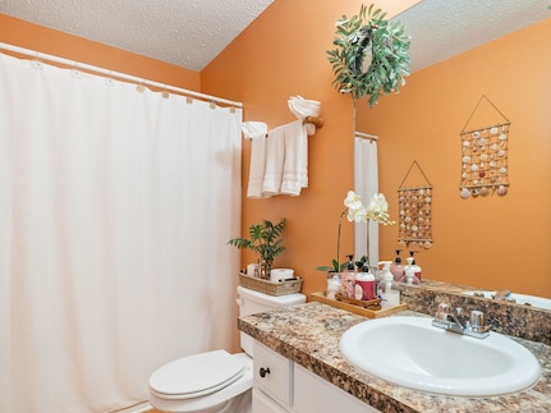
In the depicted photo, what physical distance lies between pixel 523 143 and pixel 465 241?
332 millimetres

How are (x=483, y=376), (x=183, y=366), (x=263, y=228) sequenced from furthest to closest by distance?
(x=263, y=228)
(x=183, y=366)
(x=483, y=376)

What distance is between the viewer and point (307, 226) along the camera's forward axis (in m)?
1.68

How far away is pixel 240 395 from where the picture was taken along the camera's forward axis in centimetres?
159

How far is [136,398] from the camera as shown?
1.96m

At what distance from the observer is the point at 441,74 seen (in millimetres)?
1058

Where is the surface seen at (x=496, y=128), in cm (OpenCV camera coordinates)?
(66, -23, 89)

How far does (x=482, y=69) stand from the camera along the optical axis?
36.6 inches

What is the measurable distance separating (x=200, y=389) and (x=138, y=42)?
230cm

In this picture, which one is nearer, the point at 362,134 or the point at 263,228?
the point at 362,134

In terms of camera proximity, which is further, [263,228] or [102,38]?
[102,38]

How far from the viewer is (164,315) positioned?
2070 millimetres

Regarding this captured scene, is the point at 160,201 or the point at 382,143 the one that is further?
the point at 160,201

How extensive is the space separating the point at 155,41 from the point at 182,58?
0.26m

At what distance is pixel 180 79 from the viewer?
2859 millimetres

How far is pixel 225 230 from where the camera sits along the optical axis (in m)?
2.27

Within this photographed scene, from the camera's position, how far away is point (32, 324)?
1772mm

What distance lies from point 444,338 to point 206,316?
5.53 feet

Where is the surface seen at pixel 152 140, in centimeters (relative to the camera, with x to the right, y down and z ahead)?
(-71, -39, 209)

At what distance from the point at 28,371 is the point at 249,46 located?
220cm

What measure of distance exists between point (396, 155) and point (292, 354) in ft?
2.69

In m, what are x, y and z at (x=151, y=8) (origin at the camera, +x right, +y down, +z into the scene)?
(-0.71, -1.17, 2.09)

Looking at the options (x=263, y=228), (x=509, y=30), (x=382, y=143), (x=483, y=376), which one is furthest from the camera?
(x=263, y=228)
